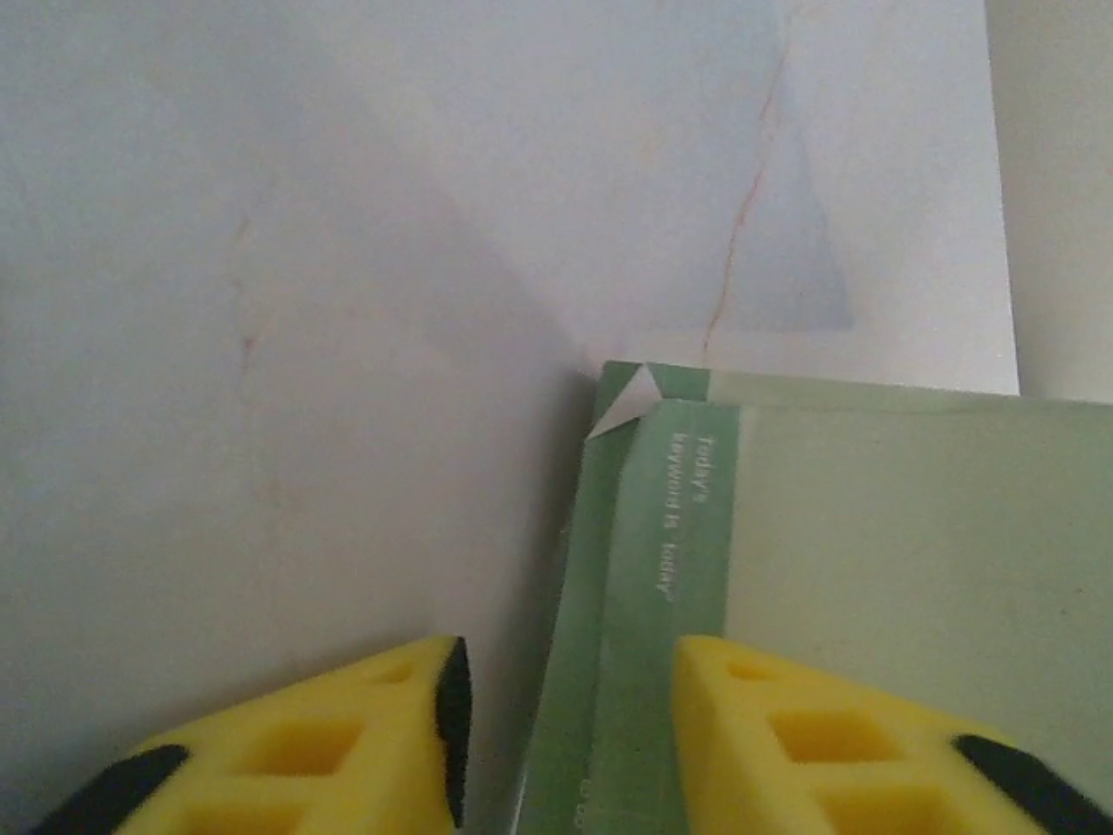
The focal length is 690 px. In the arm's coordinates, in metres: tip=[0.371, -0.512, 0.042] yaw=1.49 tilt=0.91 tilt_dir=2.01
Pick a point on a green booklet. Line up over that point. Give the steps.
Green booklet: at (906, 540)
Spot straight below the gripper: (569, 671)
Offset right in the picture ≈ 0.032 m
Offset up in the picture ≈ 0.017 m
Picture right, in the arm's axes = (cos(yaw), sin(yaw)) = (cos(1.49), sin(1.49)) = (0.081, 0.997)
Picture up, in the arm's axes = (-sin(yaw), cos(yaw)) = (-0.997, 0.081)
Move = offset right · picture right + offset up · picture up = 0.032 · (0.081, 0.997) + 0.017 · (-0.997, 0.081) = (-0.014, 0.033) m
New position = tip + move = (0.371, -0.512) + (-0.014, 0.033) = (0.357, -0.479) m
Length of the move = √((-0.014)² + 0.033²) = 0.036 m
Lined up to begin with (within 0.02 m)? 0.036 ≥ 0.02, so no
